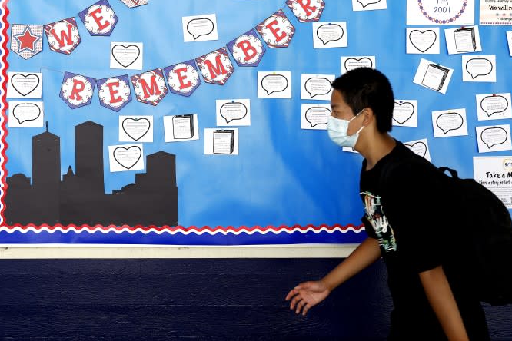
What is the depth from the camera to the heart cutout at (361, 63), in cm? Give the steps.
Edges: (343, 64), (374, 60)
Real size across the line of sight ≈ 17.5 cm
Size in the image = √((374 − 343)² + (64 − 60)²) = 31 px
Focal length ≈ 560 px
Distance from the camera = focal length × real size ÷ size in the image = 560 × 17.5 ÷ 31 = 316.1 cm
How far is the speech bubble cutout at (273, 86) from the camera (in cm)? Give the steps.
Edges: (260, 83), (288, 83)
Real size across the line of sight ≈ 15.5 cm
Size in the image = 288 − 260 = 28 px
Distance from the camera = focal length × real size ÷ size in the image = 560 × 15.5 ÷ 28 = 310.0 cm
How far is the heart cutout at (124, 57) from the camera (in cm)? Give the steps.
Edges: (111, 55), (141, 55)
Real size across the line of sight ≈ 17.1 cm
Size in the image = 141 − 111 = 30 px
Distance from the camera = focal length × real size ÷ size in the image = 560 × 17.1 ÷ 30 = 319.2 cm
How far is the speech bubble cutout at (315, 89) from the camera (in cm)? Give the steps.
Edges: (304, 87), (331, 87)
Real size across the line of sight ≈ 15.1 cm
Size in the image = 331 − 304 = 27 px
Distance from the camera = focal length × real size ÷ size in the image = 560 × 15.1 ÷ 27 = 313.2 cm
